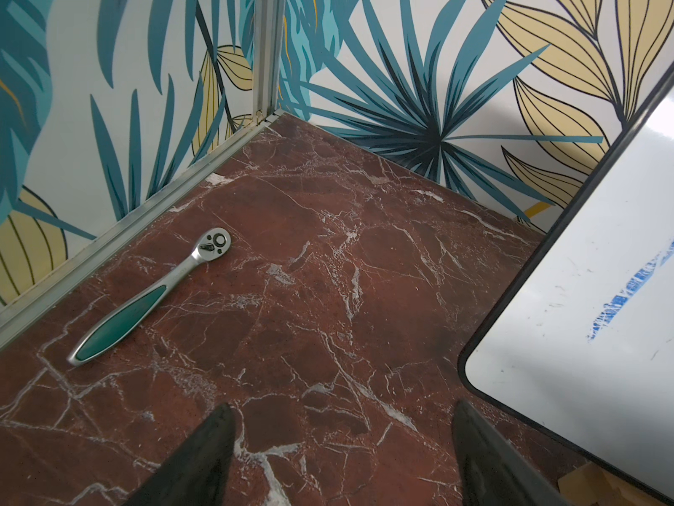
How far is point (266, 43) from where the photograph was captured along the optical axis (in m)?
0.446

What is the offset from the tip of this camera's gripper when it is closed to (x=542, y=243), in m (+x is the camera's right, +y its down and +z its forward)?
(0.132, -0.056, 0.085)

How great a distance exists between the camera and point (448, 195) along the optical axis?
47.2 centimetres

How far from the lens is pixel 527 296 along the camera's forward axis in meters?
0.191

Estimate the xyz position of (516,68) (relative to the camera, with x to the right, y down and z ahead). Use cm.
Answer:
(24.9, -23.9, 38.6)

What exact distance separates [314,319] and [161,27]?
1.065ft

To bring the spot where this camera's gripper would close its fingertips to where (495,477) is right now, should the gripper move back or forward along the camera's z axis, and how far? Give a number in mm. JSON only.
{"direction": "back", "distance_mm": 27}

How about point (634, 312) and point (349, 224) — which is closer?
point (634, 312)

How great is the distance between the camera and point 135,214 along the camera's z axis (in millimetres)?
355

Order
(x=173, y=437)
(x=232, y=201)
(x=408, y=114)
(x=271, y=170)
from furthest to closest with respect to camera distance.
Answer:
(x=408, y=114), (x=271, y=170), (x=232, y=201), (x=173, y=437)

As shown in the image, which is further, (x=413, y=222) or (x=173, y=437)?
(x=413, y=222)

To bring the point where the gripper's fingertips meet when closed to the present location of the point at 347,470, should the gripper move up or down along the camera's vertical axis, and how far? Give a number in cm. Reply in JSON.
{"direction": "down", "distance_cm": 10.4}

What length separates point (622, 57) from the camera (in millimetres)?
345

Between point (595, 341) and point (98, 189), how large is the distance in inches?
18.08

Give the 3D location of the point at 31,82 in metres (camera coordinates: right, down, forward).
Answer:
(-0.230, -0.121, 0.217)

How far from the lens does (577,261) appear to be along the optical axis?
0.583 ft

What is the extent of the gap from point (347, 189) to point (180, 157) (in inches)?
9.41

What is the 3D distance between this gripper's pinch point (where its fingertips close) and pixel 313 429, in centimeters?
15.4

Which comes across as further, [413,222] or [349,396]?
[413,222]

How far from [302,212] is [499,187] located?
1.166ft

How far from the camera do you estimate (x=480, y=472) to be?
2.97 inches

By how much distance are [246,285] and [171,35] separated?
0.270 metres

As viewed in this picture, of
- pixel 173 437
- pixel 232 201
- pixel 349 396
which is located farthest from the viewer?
pixel 232 201

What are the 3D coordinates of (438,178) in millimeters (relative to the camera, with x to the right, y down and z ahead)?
(186, -128, 516)

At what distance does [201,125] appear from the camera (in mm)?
417

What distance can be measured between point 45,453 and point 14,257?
0.559 ft

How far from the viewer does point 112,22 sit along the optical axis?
0.824 ft
